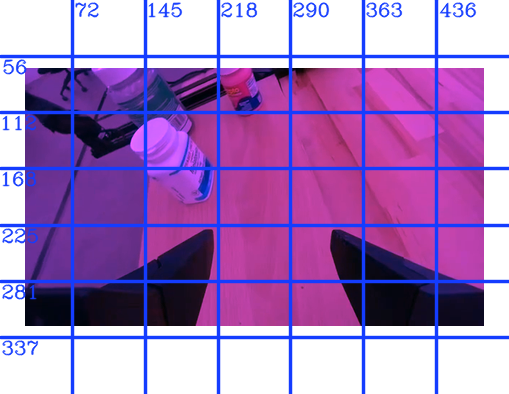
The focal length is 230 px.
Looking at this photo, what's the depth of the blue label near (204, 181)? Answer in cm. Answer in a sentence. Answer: The blue label near (204, 181) is at a depth of 24.0 cm.
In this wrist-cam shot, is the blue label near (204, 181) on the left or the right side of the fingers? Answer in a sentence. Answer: In the photo, the blue label near (204, 181) is found to the left of the gripper.
